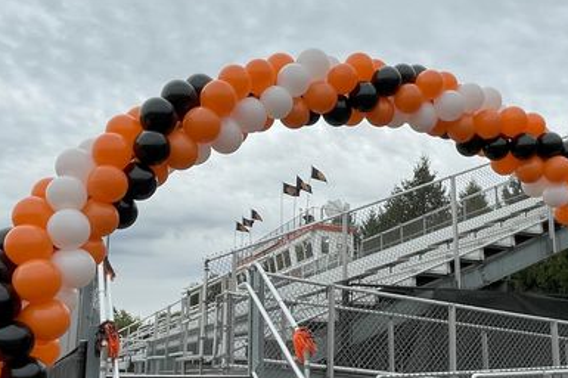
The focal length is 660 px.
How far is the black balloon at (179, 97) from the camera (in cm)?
394.1
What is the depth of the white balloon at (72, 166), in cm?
369.1
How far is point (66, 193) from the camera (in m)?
3.574
